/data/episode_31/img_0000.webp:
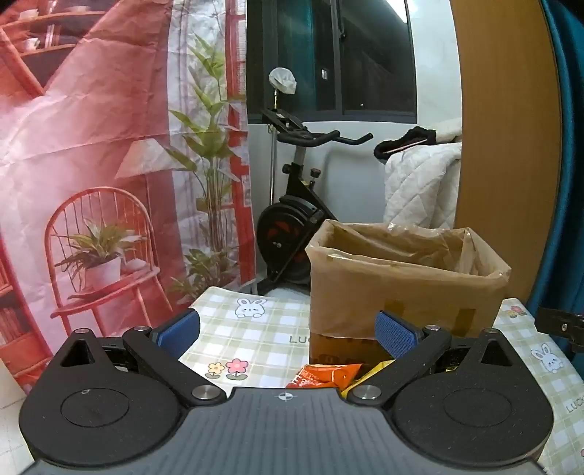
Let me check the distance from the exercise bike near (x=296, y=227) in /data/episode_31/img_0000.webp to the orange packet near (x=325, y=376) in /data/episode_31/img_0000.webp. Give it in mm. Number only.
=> 1153
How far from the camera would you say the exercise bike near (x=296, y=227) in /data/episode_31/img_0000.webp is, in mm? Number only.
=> 1453
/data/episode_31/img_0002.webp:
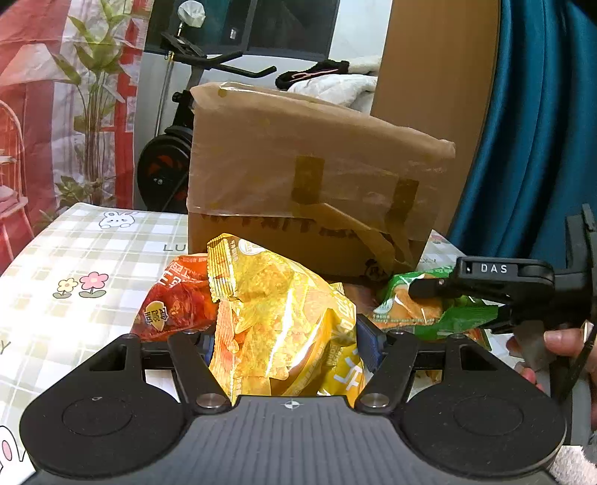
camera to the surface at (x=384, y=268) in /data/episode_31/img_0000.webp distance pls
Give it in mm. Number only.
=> 328
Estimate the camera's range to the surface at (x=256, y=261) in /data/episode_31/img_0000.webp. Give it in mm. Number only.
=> 1369
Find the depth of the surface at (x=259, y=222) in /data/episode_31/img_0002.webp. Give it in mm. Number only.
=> 302
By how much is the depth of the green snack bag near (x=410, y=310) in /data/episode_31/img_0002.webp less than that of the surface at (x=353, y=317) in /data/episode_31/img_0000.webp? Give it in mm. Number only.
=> 134
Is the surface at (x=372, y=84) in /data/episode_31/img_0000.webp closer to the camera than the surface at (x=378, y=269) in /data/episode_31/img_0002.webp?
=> no
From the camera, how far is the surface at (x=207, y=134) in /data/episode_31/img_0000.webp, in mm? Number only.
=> 994
